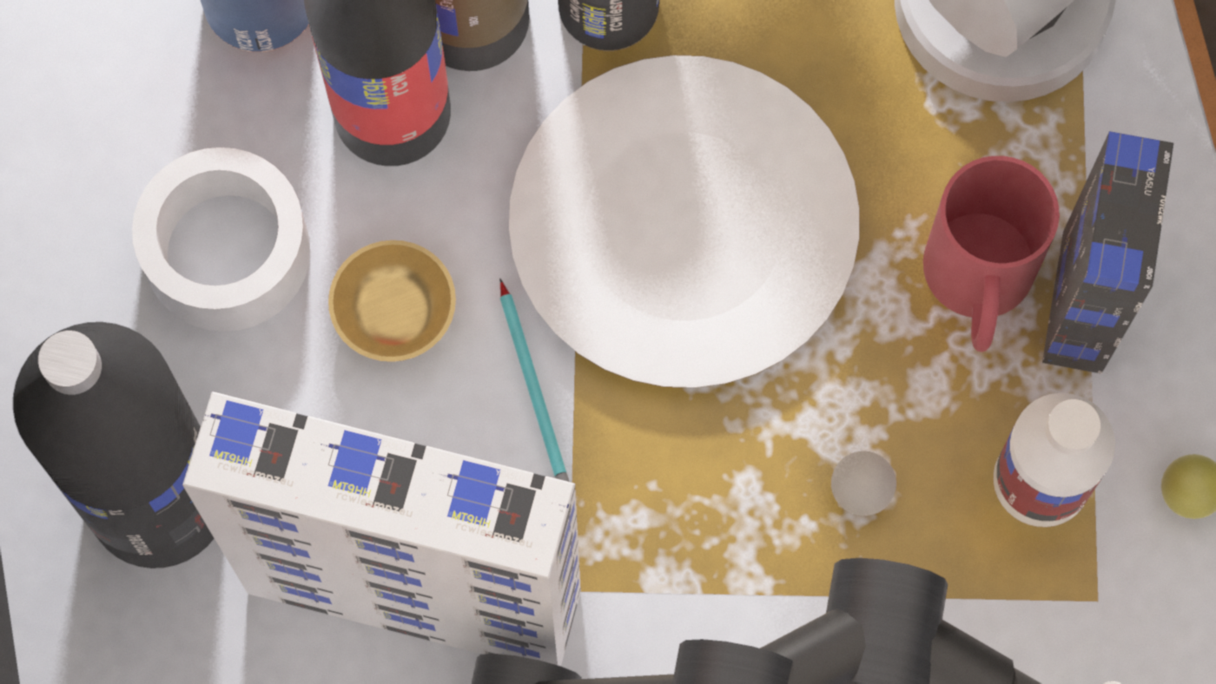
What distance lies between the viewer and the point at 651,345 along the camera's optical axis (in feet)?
5.958

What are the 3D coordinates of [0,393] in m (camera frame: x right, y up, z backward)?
(-0.381, -0.032, -1.820)

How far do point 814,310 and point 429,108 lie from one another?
10.67 inches

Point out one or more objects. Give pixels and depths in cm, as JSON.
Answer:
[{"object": "ball", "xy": [1190, 486], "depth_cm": 176.2}]

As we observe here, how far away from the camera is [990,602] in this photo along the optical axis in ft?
5.841

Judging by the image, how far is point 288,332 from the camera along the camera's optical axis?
72.08 inches

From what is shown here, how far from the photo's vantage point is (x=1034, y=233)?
1.816 meters

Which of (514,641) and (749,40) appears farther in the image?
(749,40)

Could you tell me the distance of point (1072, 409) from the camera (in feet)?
5.505

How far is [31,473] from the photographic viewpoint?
1.805 metres

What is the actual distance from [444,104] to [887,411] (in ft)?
1.111

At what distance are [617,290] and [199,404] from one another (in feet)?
0.891

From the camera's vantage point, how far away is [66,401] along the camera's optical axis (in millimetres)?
1523

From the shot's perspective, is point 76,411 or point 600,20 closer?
point 76,411

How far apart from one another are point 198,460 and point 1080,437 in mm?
510

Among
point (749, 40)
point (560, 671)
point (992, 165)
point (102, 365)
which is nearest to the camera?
point (102, 365)

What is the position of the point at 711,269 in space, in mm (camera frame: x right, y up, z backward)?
(66, 46, -1838)

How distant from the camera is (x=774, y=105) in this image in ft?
6.095
